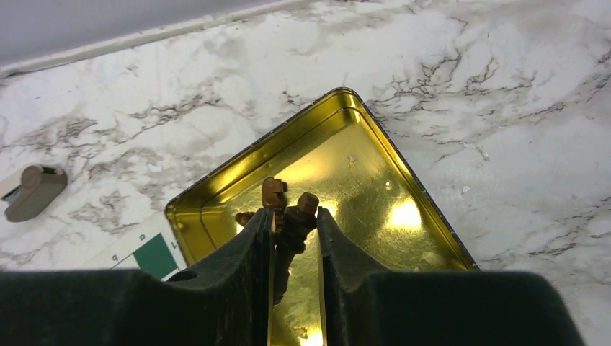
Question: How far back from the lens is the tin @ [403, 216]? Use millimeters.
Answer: It's roughly 244 millimeters from the lens.

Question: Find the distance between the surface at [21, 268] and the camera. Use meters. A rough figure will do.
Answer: Roughly 0.33 meters.

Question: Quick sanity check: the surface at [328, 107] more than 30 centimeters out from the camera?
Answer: No.

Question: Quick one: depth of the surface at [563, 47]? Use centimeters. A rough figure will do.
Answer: The surface at [563, 47] sits about 23 centimeters away.

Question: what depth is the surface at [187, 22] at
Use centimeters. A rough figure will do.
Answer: Looks like 31 centimeters.

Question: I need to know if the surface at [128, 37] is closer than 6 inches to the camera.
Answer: No.

